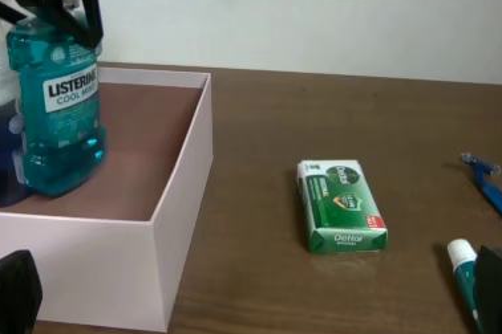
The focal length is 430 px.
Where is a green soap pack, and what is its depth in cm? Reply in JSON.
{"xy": [343, 212], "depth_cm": 32.4}
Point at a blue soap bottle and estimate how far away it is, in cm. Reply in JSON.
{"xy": [53, 64], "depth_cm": 29.6}
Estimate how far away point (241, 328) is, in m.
0.268
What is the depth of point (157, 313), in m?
0.251
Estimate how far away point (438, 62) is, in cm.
60.2
